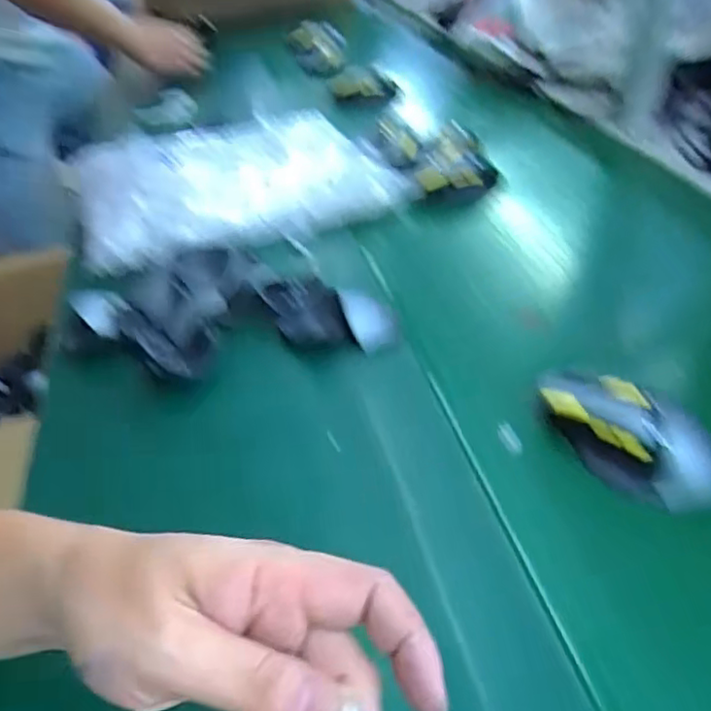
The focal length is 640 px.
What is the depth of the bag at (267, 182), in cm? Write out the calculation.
Endpoints: (83, 252), (419, 188)
Real span ~ 38.6 cm
Span in the image = sqrt((419 - 83)**2 + (252 - 188)**2) = 342 px
Distance from the camera = focal length * real span / span in the image = 640 * 38.6 / 342 = 72.2 cm
